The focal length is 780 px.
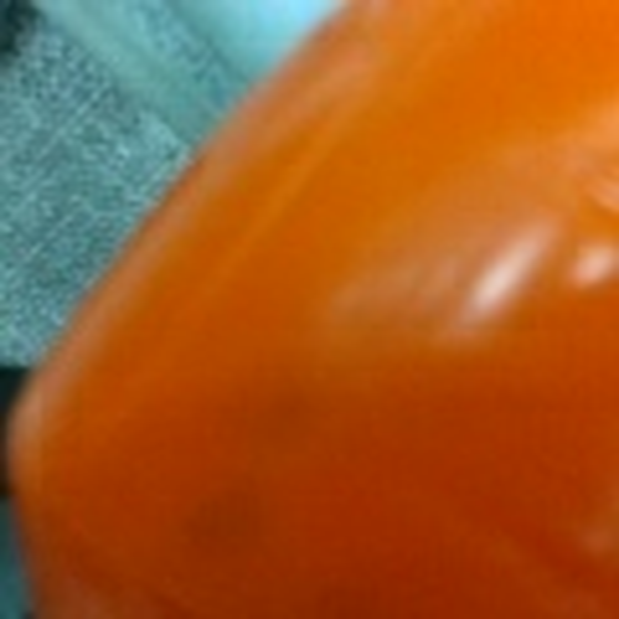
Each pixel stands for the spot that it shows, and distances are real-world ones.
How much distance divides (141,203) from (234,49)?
1.29 inches

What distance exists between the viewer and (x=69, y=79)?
138mm

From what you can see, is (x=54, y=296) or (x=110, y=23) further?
(x=54, y=296)

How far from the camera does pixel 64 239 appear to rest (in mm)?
151

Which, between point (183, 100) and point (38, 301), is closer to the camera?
point (183, 100)

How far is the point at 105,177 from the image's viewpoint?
0.476 feet

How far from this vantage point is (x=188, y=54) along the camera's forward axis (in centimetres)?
11.2

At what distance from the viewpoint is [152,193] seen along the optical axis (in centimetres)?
14.5

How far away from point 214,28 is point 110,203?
0.037 metres

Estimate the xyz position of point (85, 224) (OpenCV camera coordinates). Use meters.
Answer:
(-0.047, -0.021, 0.149)

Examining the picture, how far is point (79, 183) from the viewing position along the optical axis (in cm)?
14.6

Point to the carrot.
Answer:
(373, 348)

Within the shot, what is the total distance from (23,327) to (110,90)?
0.052 m

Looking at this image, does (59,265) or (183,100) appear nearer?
(183,100)

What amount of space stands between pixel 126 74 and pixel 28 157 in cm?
6.3

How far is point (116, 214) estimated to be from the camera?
14.8 centimetres

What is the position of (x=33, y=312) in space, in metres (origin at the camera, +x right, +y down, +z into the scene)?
(-0.060, -0.004, 0.157)

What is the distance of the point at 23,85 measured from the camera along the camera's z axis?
139mm
